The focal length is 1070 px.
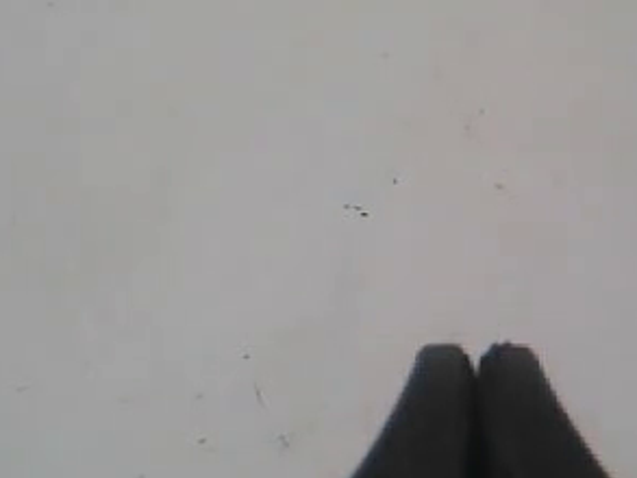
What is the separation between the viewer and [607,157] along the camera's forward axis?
32.9 cm

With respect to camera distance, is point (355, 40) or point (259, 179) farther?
point (355, 40)

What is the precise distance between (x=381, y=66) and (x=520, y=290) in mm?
112

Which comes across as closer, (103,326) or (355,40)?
(103,326)

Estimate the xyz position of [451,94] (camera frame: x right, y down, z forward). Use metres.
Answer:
(0.045, -0.049, 0.358)

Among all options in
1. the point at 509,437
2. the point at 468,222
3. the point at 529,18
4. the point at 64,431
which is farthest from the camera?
the point at 529,18

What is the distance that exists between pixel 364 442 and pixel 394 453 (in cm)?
18.3

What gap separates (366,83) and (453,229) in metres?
0.076

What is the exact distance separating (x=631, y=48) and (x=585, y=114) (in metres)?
0.040

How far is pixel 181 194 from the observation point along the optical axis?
34.3 cm

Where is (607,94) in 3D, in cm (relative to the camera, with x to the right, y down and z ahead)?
(9.7, -4.8, 34.9)

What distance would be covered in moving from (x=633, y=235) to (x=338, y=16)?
0.488 feet

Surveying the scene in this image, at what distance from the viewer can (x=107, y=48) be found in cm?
39.9

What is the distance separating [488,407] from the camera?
3.96 inches

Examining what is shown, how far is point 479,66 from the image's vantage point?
0.367 metres

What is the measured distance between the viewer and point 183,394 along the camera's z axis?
0.955ft

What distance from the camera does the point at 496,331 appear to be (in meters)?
0.290

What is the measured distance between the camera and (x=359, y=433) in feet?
0.902

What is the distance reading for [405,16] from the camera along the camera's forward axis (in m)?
0.391

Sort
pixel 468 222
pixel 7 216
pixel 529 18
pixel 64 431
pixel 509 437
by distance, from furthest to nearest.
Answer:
pixel 529 18, pixel 7 216, pixel 468 222, pixel 64 431, pixel 509 437

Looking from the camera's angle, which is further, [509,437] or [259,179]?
[259,179]

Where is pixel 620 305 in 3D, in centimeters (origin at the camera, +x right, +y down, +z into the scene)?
(8.3, 1.9, 29.0)

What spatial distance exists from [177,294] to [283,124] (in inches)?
2.94
